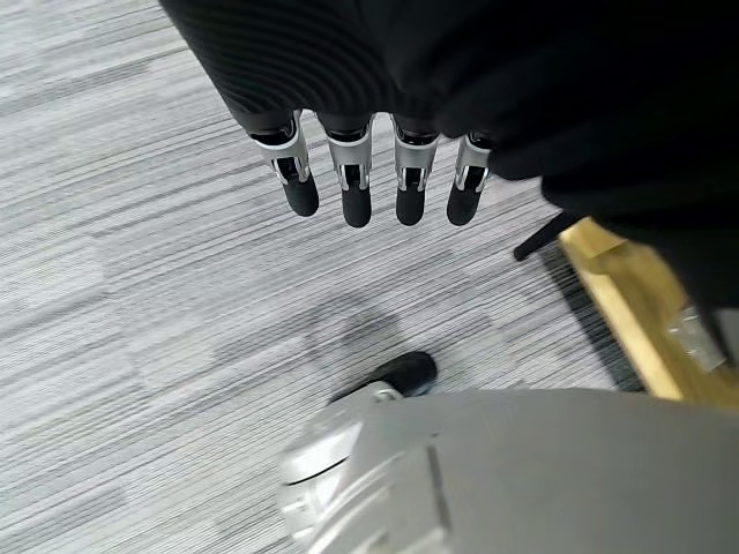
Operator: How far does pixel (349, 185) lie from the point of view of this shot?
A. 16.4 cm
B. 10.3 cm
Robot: A
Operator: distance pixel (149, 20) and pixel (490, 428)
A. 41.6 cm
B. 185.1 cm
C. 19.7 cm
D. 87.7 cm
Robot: D
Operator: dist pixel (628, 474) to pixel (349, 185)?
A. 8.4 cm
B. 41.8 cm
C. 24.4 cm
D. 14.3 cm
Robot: D
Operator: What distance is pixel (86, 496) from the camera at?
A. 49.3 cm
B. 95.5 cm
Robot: A
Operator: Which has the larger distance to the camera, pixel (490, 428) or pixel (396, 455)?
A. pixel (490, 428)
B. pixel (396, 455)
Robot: B
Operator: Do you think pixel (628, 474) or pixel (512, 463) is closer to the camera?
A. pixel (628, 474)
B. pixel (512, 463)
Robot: A
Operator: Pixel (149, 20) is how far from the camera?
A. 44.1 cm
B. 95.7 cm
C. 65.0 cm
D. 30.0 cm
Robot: C
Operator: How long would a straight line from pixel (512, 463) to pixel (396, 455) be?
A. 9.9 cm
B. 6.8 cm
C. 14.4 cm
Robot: B
